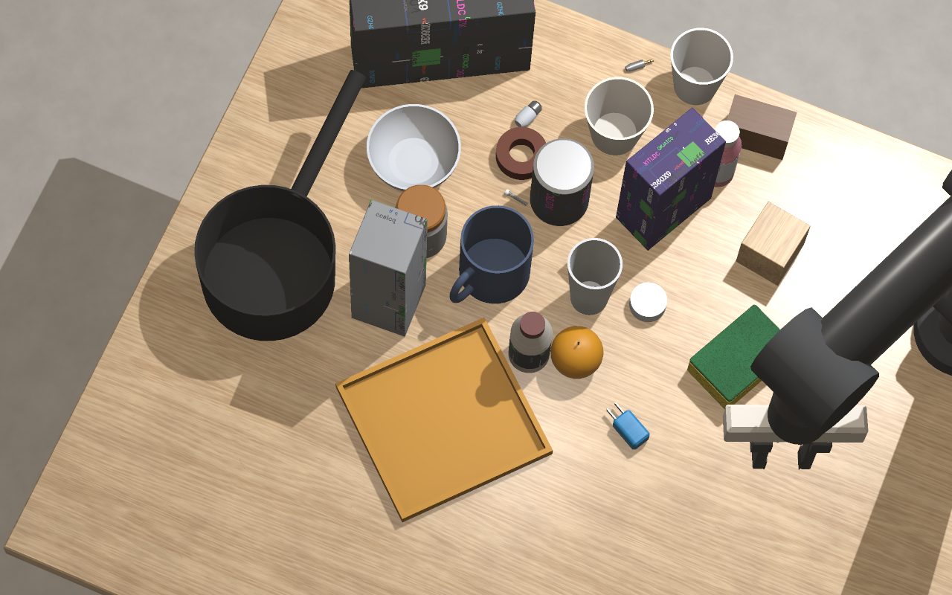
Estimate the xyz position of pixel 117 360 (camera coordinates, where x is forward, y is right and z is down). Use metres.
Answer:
(3.464, -0.437, 0.077)

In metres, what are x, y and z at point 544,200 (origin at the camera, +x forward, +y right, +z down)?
(3.481, 0.083, -0.119)

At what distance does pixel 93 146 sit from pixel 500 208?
1063 millimetres

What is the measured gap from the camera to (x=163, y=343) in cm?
347.3

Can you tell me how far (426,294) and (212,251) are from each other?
0.887ft

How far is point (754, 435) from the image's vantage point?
307.8 centimetres

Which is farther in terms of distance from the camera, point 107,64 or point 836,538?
point 107,64

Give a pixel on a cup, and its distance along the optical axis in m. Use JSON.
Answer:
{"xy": [700, 64], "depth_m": 3.615}

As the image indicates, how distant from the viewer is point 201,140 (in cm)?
431.0

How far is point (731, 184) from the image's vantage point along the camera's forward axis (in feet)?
11.709

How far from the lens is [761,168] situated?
357.8 cm

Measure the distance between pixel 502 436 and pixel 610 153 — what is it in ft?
1.306

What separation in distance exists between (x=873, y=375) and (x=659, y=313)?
0.592m

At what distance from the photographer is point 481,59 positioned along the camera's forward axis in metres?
3.569

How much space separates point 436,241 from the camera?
11.416 feet

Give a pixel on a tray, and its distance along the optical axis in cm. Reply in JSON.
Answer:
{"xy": [443, 419], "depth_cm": 344.4}

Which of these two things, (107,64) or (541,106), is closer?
(541,106)

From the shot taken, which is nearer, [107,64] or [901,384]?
[901,384]

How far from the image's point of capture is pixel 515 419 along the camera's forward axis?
135.70 inches
